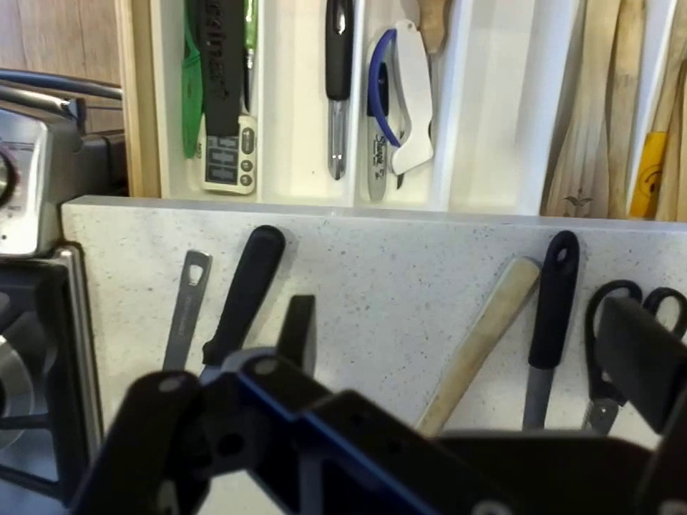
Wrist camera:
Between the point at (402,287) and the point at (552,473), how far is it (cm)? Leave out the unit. 36.1
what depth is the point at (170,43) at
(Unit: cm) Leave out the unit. 51.4
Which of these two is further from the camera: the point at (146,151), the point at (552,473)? point at (146,151)
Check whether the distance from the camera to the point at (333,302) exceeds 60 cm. no
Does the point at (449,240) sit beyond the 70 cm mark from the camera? no
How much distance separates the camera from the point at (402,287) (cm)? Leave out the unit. 44.7
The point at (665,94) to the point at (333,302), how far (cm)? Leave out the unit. 42.1
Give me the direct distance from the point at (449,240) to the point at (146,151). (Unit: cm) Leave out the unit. 29.8
